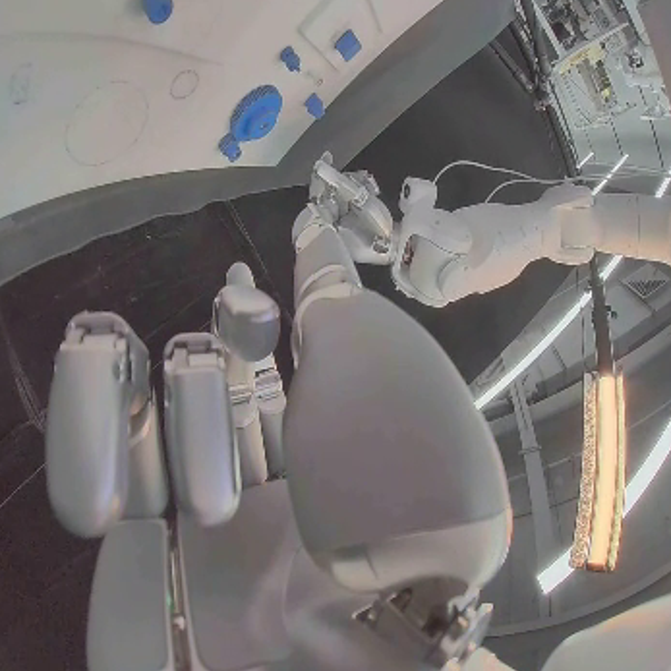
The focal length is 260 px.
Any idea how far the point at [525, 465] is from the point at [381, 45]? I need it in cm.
It comes to 308.1 cm.

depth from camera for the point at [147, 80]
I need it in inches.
It's 4.4 in away.

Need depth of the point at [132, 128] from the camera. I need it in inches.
The point at [132, 128] sits about 5.2 in away.

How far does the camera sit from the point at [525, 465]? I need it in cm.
222.1 cm.

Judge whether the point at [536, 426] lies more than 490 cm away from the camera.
no

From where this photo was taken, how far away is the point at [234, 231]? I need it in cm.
Close to 93.0 cm.

